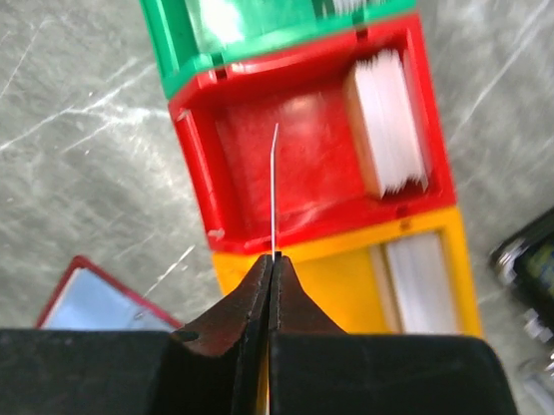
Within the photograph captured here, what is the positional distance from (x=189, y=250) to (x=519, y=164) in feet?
0.935

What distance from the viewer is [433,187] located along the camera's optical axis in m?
0.253

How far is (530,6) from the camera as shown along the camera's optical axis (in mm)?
292

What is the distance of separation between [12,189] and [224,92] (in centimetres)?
23.4

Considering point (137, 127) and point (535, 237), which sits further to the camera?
point (137, 127)

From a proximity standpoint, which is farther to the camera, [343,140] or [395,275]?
[343,140]

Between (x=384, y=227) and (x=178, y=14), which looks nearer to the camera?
(x=384, y=227)

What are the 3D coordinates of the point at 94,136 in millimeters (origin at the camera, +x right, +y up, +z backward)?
(-160, 62, -347)

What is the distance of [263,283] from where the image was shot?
11.3 centimetres

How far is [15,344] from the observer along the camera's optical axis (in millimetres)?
34

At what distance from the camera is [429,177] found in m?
0.256

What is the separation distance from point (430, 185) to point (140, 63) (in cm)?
25.3

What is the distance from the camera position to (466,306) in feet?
0.822

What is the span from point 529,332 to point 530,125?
0.173m

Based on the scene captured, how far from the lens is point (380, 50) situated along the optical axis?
0.833 feet

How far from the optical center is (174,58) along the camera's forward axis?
0.285 m

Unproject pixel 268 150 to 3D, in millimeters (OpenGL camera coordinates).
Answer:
(-7, 47, -327)

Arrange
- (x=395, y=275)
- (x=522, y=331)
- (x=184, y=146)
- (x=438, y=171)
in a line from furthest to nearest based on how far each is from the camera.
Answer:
(x=522, y=331) > (x=184, y=146) > (x=395, y=275) > (x=438, y=171)

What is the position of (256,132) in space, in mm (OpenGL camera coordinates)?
(-17, 62, -327)

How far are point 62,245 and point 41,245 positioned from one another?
0.021 meters

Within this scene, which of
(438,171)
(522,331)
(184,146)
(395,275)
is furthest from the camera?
(522,331)

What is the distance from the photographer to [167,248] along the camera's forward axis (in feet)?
1.155

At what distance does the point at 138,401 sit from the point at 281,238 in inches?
8.94
